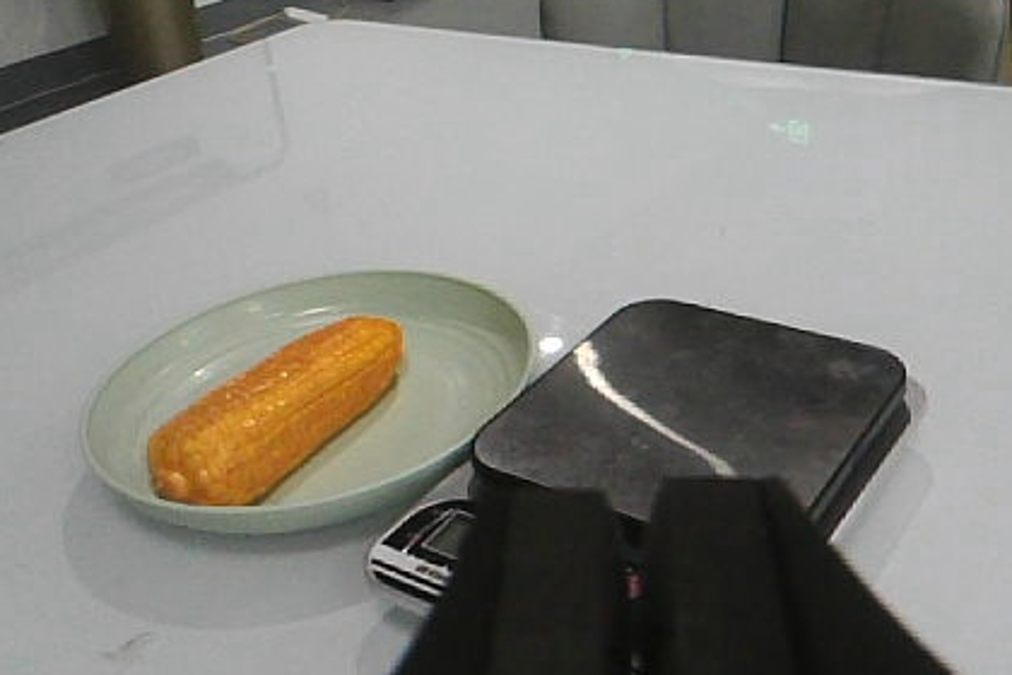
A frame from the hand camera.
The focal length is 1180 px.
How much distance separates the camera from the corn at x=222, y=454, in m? Looks like 0.463 meters.
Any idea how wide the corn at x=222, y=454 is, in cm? Something like 4.4 centimeters.
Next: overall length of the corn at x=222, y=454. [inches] Looks like 5.1 inches.
